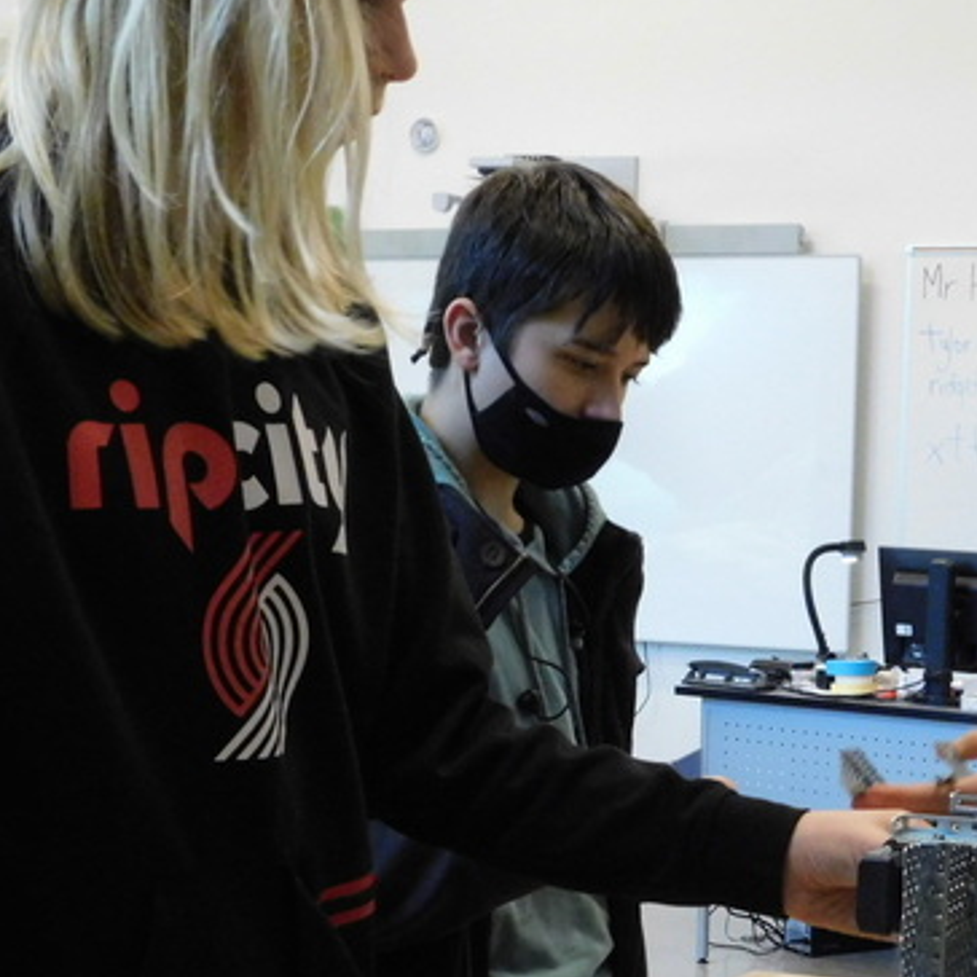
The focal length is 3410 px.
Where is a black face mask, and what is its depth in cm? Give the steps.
Position in the image: (538, 436)
Endpoints: (463, 395), (602, 468)
Apparent span = √((602 - 463)² + (468 - 395)²) = 157 px
Real span ≈ 14.3 cm
Depth = focal length × real span / apparent span = 3410 × 14.3 / 157 = 310.6 cm
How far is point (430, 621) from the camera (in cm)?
258.0
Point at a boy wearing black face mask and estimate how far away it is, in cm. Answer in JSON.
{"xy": [543, 613], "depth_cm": 310.3}
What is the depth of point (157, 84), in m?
2.21
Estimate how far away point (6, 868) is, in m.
2.25
